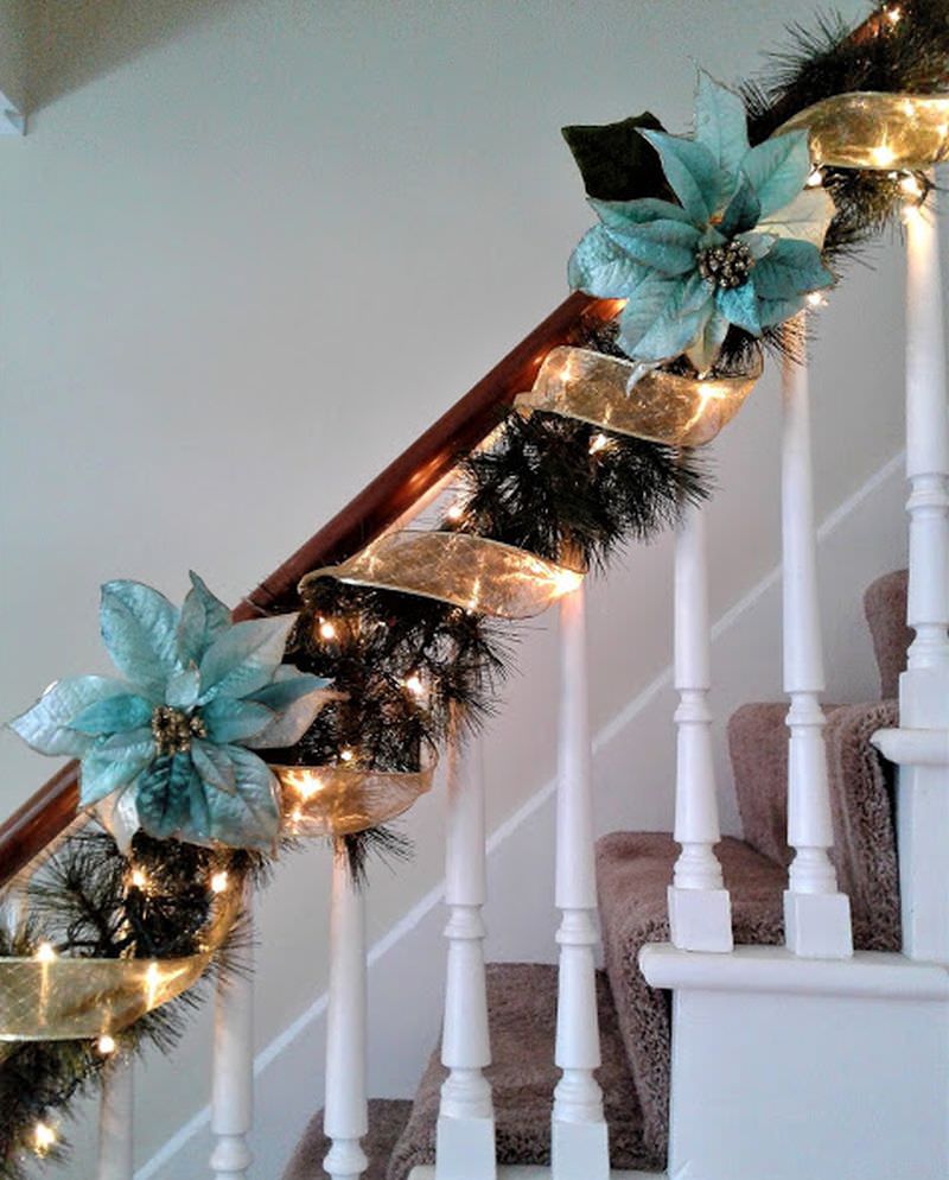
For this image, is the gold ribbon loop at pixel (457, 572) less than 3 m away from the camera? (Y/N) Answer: Y.
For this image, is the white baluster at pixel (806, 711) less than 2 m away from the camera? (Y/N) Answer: Y.
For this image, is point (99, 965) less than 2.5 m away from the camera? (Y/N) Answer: Y.
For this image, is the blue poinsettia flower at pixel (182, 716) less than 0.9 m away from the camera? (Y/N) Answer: N.
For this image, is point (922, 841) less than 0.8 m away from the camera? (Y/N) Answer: N.
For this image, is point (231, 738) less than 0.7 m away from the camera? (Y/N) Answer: N.
